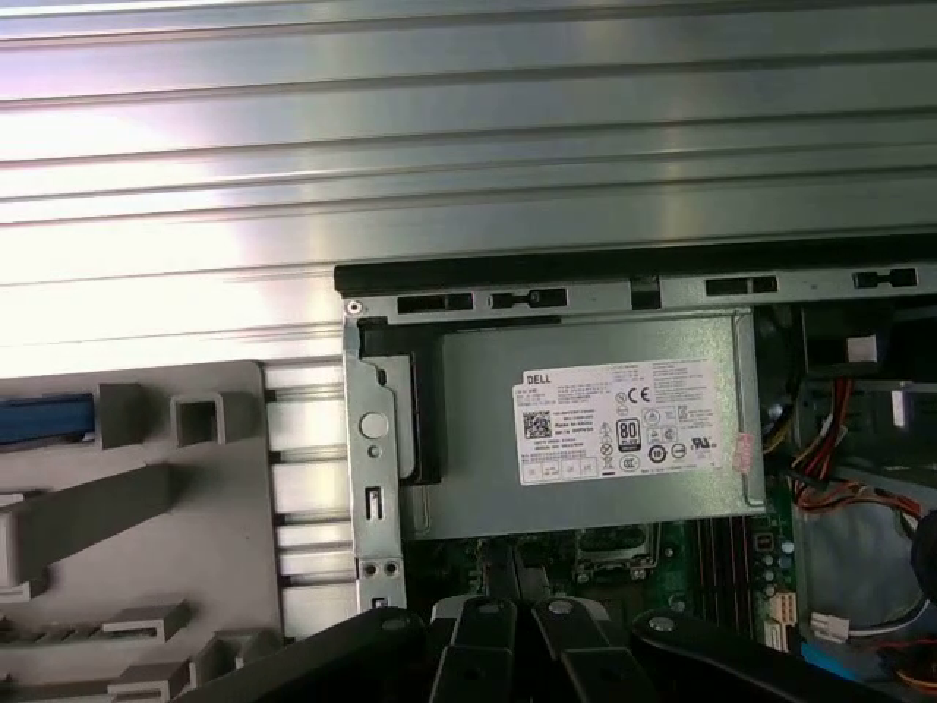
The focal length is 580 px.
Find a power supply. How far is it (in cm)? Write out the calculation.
Pixel: (586, 425)
Edges: (443, 431), (757, 410)
Apparent size = √((757 - 443)² + (431 - 410)²) = 315 px
Real size ≈ 11.9 cm
Distance from the camera = focal length × real size / apparent size = 580 × 11.9 / 315 = 21.9 cm
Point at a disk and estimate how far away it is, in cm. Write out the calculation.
Pixel: (43, 419)
Edges: (45, 398), (48, 440)
Apparent size = √((48 - 45)² + (440 - 398)²) = 42 px
Real size ≈ 2.2 cm
Distance from the camera = focal length × real size / apparent size = 580 × 2.2 / 42 = 30.4 cm
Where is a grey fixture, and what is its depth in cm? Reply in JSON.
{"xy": [163, 527], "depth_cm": 36.0}
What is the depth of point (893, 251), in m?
0.213
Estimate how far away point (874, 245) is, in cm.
21.3
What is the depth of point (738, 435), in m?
0.218
